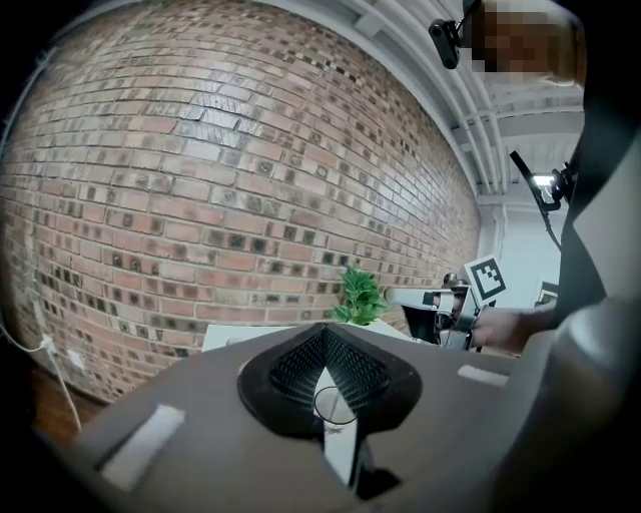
Tell me the distance between the camera and the spot at column 201, row 147. In mm, please. Tell me briefly. Answer: Roughly 323 millimeters from the viewpoint.
What is the distance between the camera and the spot at column 418, row 147, in mm? Tell me briefly. Answer: 789 millimeters from the camera.
Check which of the spot at column 373, row 157 and the spot at column 402, row 320 is farther from the camera. Answer in a sentence. Answer: The spot at column 402, row 320 is more distant.
Between the spot at column 418, row 147 and the spot at column 352, row 340, what's the distance, in mm? Tell me briefly. Answer: Somewhere around 1206 millimeters.
How far back from the lens is the spot at column 352, row 340, in mm? Answer in a sentence. Answer: The depth is 84 millimeters.
Can you tell how far the spot at column 257, row 192 is from the camera, in mm? Tell me briefly. Answer: Roughly 431 millimeters.
